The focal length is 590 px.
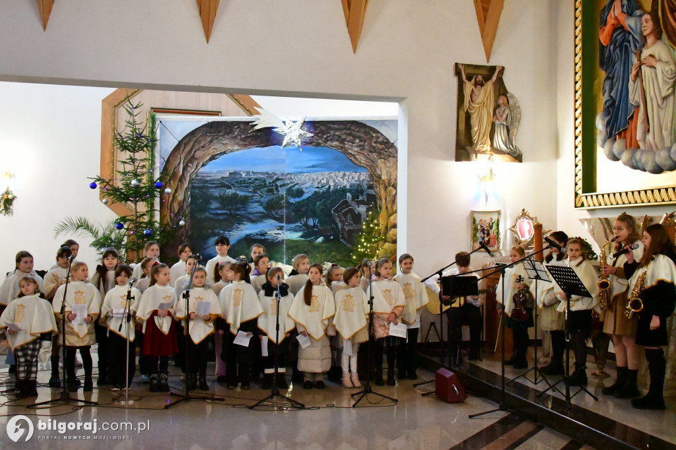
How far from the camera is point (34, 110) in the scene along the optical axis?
39.7ft

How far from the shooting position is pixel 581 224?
8.86 meters

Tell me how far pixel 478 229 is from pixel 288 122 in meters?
5.48

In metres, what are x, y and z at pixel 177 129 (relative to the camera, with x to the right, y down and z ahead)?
(-3.47, -2.06, 12.68)

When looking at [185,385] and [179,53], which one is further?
[179,53]

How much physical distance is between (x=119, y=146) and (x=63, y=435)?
23.8 ft

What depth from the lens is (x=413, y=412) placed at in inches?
245

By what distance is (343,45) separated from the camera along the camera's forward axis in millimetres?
9094

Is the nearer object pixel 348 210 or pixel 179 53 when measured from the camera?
pixel 179 53

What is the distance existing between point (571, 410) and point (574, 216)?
420 centimetres

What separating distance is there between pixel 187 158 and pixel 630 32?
8715 millimetres

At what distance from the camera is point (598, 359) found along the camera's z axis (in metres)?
7.27

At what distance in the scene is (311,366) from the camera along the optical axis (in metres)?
7.15

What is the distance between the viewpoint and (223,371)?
297 inches

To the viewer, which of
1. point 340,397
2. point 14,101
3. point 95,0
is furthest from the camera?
point 14,101

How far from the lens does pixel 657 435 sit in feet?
16.4

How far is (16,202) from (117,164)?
7.09ft

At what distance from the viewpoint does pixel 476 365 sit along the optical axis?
780cm

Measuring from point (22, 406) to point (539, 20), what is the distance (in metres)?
9.21

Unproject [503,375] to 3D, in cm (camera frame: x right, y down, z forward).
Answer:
(168, 152, 596)

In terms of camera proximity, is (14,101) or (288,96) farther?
(14,101)

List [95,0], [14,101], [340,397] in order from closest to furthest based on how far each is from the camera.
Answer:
[340,397] → [95,0] → [14,101]

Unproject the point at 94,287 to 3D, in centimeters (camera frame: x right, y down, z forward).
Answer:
(-285, 73, 688)
